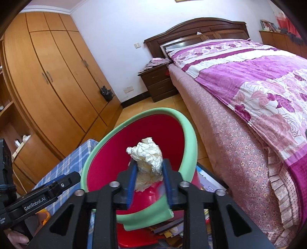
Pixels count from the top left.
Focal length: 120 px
(1) Distance, the bin located at x=189, y=134 to the crumpled paper ball located at x=147, y=155? In inches, please. Just the number.
Solution: 3.2
(2) Can you tell how far the crumpled paper ball located at x=147, y=155 is from the camera? In inches, please. Just the number.
Solution: 4.2
(3) What's the straight distance from the surface at x=173, y=71 over to the surface at x=159, y=97? In inches, please. Just the number.
Solution: 24.0
(4) Of the two, the bin located at x=189, y=134 and the surface at x=215, y=48, which one is farther back?
Solution: surface at x=215, y=48
(5) What's the range from the camera to the surface at x=75, y=59? In inches, please. Just the number.
Solution: 46.3
(6) Estimate depth: the surface at x=96, y=194. In inches, please. Just the number.
Solution: 2.7
(7) Compute the depth of the surface at x=140, y=136 in camera coordinates. In inches, please. Just the number.
Solution: 12.5
